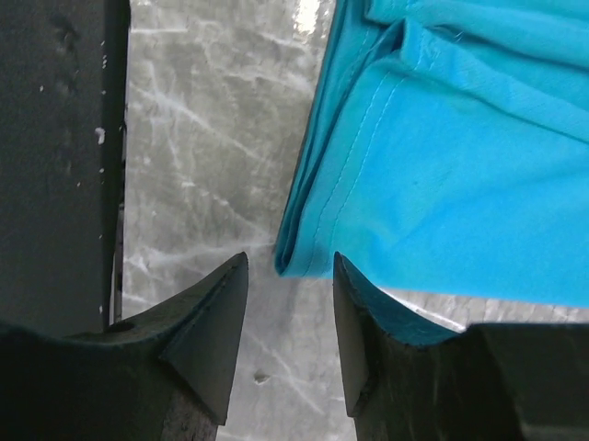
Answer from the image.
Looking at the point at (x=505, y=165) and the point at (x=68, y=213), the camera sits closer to the point at (x=68, y=213).
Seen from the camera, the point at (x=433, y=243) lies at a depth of 19 centimetres.
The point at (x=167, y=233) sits 16 centimetres from the camera.
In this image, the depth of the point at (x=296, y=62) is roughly 14 centimetres.
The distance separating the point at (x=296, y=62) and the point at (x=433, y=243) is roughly 11 centimetres.
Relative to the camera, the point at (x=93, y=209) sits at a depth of 14 centimetres.
